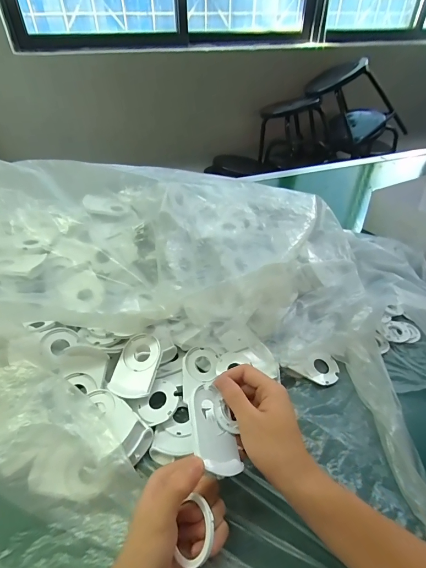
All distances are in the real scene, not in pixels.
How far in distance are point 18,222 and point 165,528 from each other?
47.5cm

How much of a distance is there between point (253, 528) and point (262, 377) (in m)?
0.147

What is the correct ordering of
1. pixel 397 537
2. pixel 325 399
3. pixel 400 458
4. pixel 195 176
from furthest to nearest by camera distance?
pixel 195 176
pixel 325 399
pixel 400 458
pixel 397 537

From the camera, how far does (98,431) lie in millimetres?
346

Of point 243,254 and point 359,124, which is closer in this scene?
point 243,254

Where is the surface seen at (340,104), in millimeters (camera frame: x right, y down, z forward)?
(675, -948, 1650)

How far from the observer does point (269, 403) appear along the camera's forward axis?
30.9cm

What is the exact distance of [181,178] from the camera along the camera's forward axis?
616 mm

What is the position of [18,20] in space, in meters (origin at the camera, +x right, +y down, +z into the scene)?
(-0.811, -1.098, 1.305)

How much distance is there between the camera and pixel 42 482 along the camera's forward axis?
1.097ft

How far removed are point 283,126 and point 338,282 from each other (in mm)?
1420

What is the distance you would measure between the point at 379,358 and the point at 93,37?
1.808m

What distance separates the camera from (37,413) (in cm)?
33.6

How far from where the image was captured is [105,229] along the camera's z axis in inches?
21.80

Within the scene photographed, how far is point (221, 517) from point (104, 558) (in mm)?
117

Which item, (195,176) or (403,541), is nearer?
(403,541)

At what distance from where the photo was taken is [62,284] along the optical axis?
18.48 inches

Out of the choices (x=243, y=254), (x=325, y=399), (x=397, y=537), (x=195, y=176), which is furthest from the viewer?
(x=195, y=176)

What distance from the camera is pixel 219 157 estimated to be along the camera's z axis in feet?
5.690

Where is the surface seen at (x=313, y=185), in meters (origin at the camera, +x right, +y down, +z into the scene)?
(0.395, -0.385, 1.225)

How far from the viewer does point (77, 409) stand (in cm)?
36.1

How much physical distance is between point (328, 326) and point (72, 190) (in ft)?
1.800

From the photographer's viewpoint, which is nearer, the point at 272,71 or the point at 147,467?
the point at 147,467
